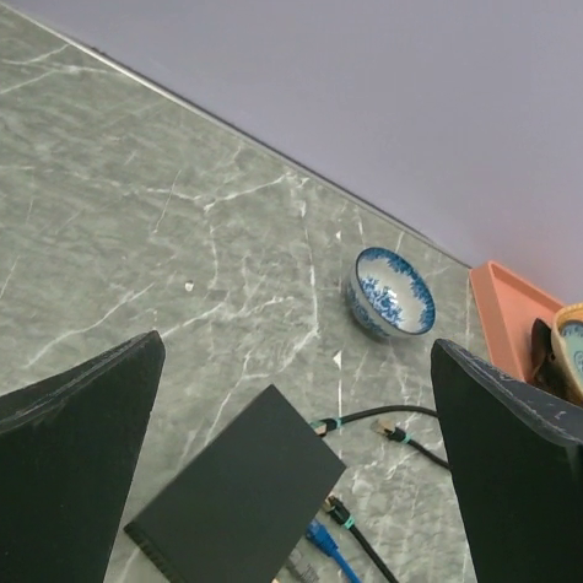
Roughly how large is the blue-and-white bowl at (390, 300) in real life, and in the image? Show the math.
True size ≈ 11.4 cm
Edges: (365, 249), (408, 335)
Apparent size = √((408 - 365)² + (335 - 249)²) = 96 px
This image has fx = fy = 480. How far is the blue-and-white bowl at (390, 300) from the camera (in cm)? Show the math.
Depth = focal length × true size / apparent size = 480 × 11.4 / 96 = 57.0 cm
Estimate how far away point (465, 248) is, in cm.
81.4
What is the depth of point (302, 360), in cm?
49.3
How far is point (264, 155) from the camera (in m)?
0.653
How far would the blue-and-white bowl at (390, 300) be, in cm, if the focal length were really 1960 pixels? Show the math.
Depth = focal length × true size / apparent size = 1960 × 11.4 / 96 = 232.8 cm
